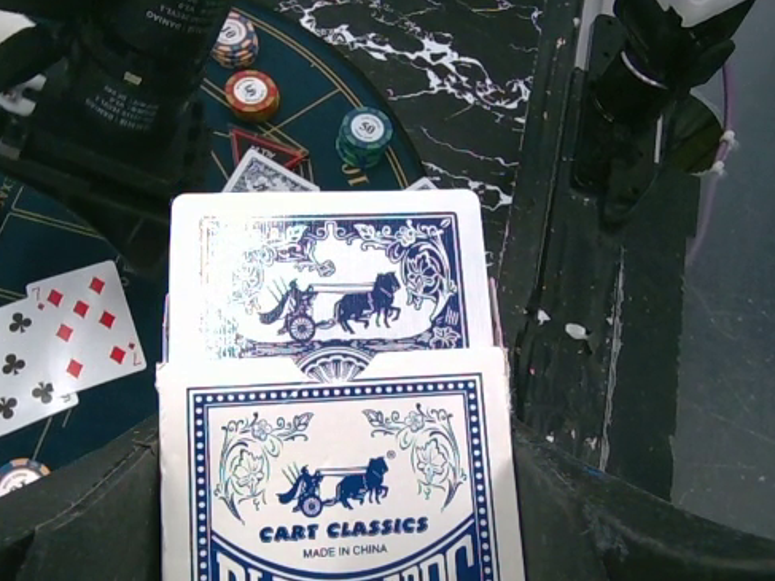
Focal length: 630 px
In a depth map from this camera where larger values mean farther, would the top card seen at (x=330, y=282) have a smaller value than the thin card seen at (x=258, y=175)?
Yes.
Would it be wrong to say the thin card seen at (x=258, y=175) is in the left half of the picture?
No.
If y grows downward from the top of the photo, does the top card seen at (x=330, y=282) have a smaller y than the thin card seen at (x=258, y=175)?
No.
